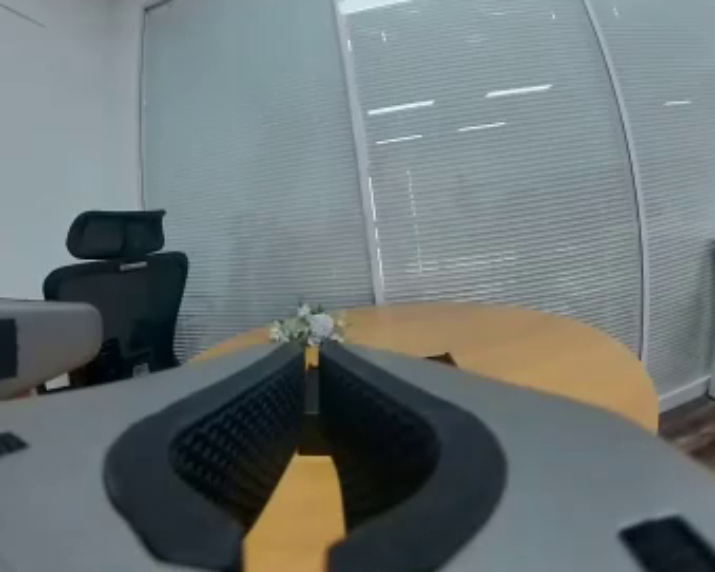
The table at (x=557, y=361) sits 59.0 centimeters from the camera.
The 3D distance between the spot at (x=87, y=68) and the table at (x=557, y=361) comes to 206.6 centimeters.
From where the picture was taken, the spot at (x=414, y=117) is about 105.6 centimeters away.
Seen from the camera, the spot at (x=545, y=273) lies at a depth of 112.5 centimeters.
